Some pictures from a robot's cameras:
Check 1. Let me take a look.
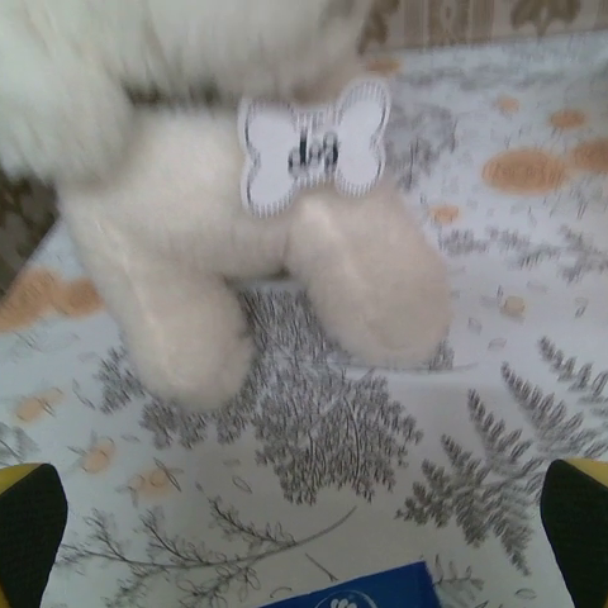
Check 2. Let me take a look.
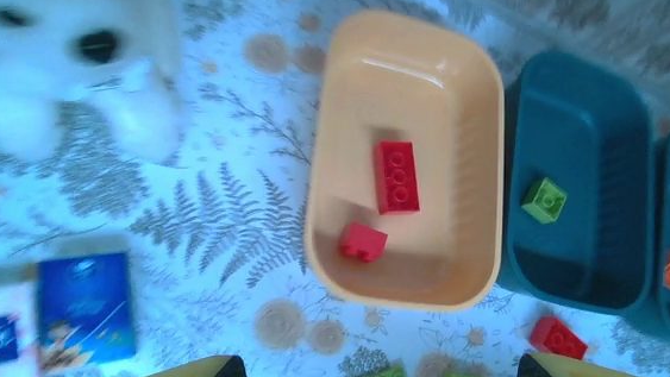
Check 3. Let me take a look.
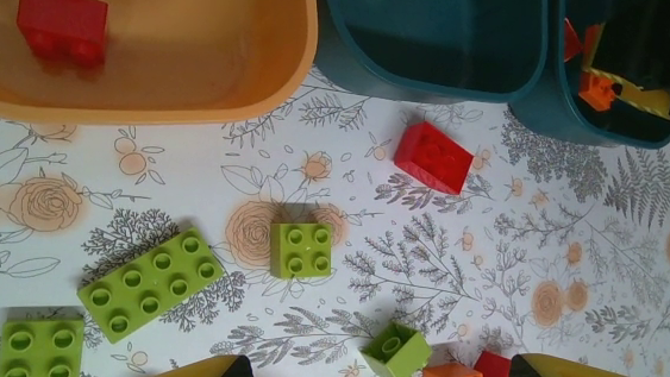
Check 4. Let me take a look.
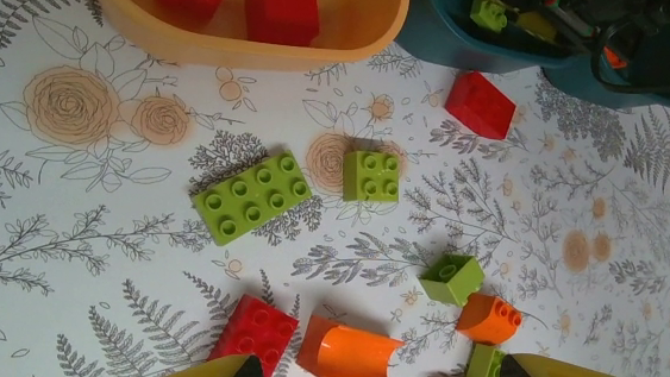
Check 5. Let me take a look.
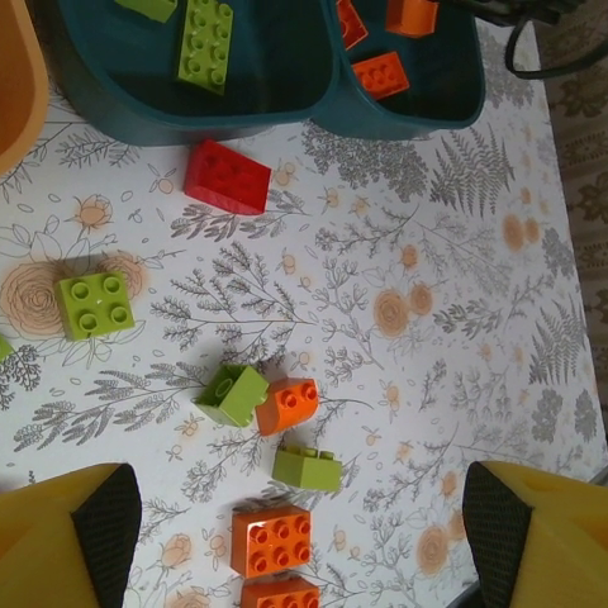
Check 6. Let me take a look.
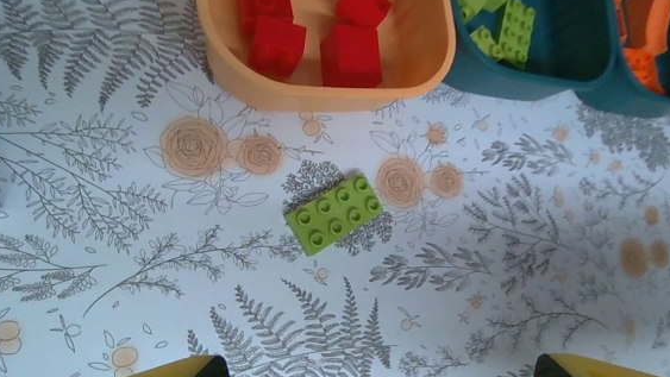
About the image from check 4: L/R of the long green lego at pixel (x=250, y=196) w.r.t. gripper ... left
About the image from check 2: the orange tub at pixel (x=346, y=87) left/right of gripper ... left
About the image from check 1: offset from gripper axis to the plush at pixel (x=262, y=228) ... left: 1 cm, up: 2 cm
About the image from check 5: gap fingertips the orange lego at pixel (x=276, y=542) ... 24 cm
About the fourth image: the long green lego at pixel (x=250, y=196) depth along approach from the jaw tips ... 17 cm
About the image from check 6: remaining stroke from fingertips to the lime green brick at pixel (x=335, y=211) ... 21 cm
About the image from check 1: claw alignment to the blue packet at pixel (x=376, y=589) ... right: 2 cm, down: 5 cm
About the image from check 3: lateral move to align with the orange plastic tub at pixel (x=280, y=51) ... left: 5 cm
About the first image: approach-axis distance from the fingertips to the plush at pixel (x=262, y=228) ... 9 cm
